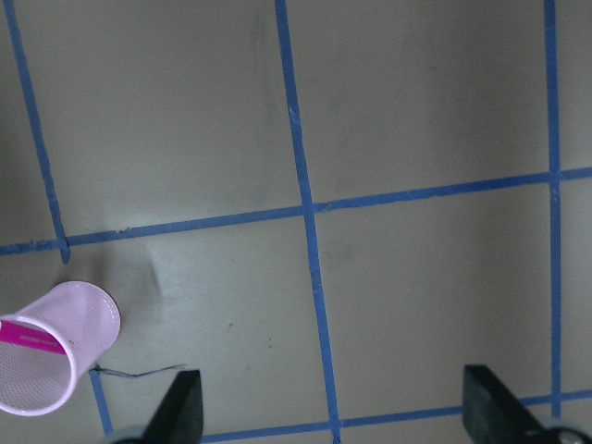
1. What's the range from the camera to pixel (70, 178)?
I'd say 42 centimeters.
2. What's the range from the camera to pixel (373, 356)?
I'd say 45 centimeters.
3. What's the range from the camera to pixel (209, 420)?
I'd say 47 centimeters.
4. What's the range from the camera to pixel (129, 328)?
I'd say 45 centimeters.
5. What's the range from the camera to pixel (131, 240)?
I'd say 43 centimeters.
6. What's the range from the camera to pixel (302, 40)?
I'd say 39 centimeters.
